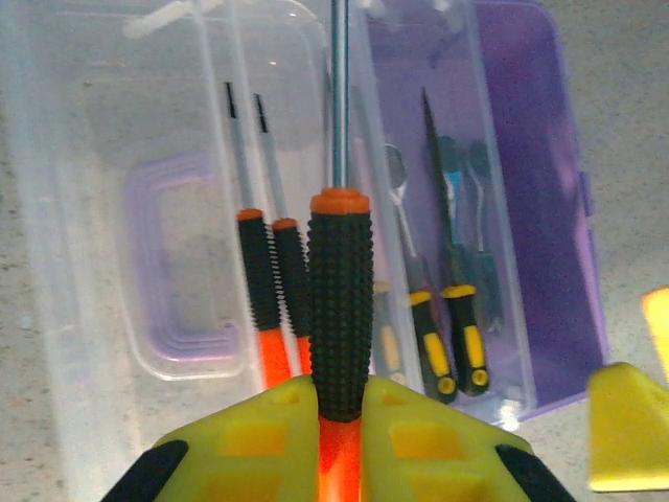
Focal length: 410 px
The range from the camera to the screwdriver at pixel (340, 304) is 7.8cm.
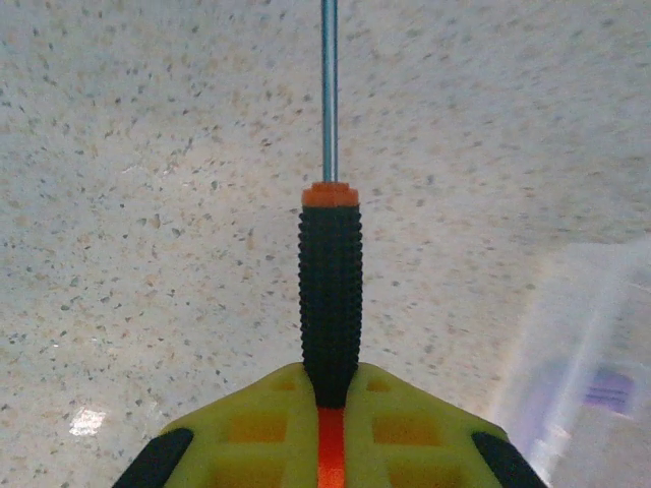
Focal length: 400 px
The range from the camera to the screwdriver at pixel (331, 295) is 7.8cm.
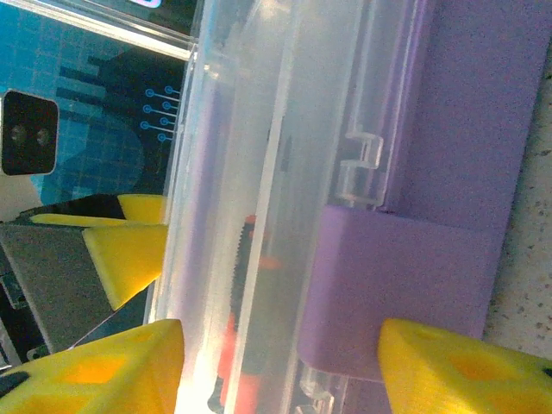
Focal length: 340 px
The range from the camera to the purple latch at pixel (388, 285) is 9.0cm.
